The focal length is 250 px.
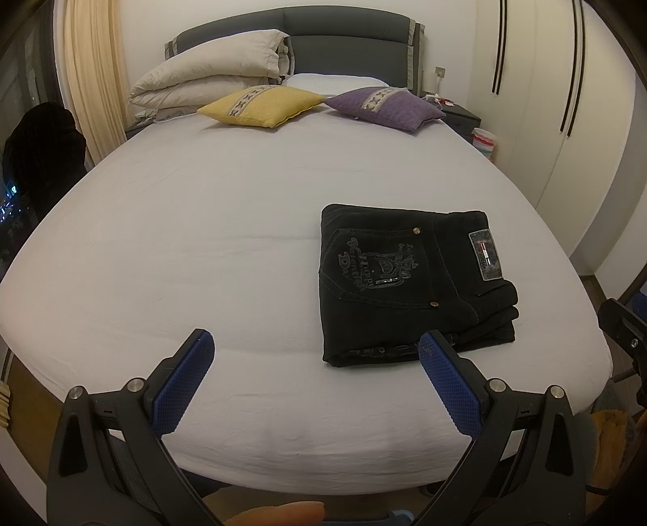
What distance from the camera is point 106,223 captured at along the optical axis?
0.447 m

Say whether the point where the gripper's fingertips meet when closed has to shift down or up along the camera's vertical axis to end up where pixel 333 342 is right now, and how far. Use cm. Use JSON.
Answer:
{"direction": "down", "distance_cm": 4.6}

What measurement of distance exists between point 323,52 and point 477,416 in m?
1.990

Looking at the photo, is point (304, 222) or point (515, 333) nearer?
point (515, 333)

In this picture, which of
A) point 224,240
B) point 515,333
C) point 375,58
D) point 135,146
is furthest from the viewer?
point 375,58

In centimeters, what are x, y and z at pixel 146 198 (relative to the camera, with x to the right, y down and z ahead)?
(-43.4, -16.4, 50.8)

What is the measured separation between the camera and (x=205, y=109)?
2.614 ft

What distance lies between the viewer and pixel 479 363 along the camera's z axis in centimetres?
24.6

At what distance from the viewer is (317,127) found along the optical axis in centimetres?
77.3

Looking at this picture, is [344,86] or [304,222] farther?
[344,86]

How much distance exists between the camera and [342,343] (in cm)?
24.3

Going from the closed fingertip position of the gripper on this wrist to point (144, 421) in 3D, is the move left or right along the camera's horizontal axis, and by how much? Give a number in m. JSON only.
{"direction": "left", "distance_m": 0.050}

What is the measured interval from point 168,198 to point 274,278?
37.2 centimetres

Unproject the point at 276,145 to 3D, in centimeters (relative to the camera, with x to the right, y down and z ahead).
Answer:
(-12.3, -34.6, 66.8)

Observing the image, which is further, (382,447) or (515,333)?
(515,333)

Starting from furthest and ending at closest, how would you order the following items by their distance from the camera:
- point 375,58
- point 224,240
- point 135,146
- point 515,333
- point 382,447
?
1. point 375,58
2. point 135,146
3. point 224,240
4. point 515,333
5. point 382,447

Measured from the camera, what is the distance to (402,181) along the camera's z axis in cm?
52.9

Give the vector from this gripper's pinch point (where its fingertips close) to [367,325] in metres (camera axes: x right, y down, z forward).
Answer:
(0.052, 0.031, 0.124)

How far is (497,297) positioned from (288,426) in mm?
295

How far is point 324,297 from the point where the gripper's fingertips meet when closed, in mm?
151

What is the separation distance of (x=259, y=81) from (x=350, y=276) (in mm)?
1339

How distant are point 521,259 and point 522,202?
29.5 cm

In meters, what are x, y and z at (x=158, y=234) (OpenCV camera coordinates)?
(-0.310, -0.057, 0.410)

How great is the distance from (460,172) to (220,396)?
739 mm

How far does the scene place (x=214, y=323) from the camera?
289mm

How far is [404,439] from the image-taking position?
0.644 feet

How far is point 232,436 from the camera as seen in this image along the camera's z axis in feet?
0.646
